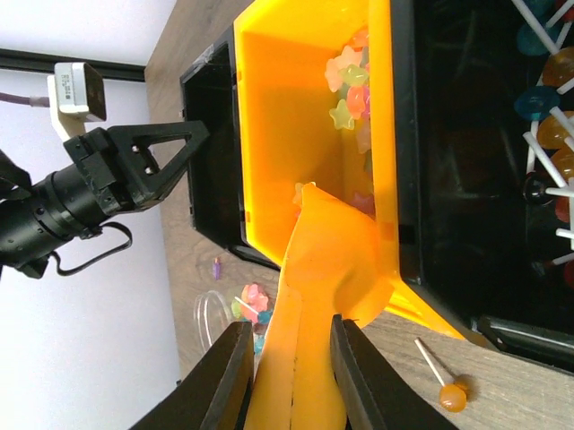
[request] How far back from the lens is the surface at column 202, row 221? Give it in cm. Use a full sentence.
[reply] Relative to the camera, the surface at column 202, row 221 sits at a depth of 32.0 centimetres.
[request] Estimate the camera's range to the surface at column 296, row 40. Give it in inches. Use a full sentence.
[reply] In camera coordinates, the surface at column 296, row 40 has a depth of 8.7 inches.
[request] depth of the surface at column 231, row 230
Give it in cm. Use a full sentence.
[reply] The range from the camera to the surface at column 231, row 230 is 32.8 centimetres.
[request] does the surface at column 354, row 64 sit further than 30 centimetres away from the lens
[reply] no
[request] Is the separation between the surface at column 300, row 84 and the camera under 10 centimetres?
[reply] no
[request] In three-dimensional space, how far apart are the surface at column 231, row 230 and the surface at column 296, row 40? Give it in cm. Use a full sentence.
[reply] The direct distance between the surface at column 231, row 230 and the surface at column 296, row 40 works out to 17.4 centimetres.
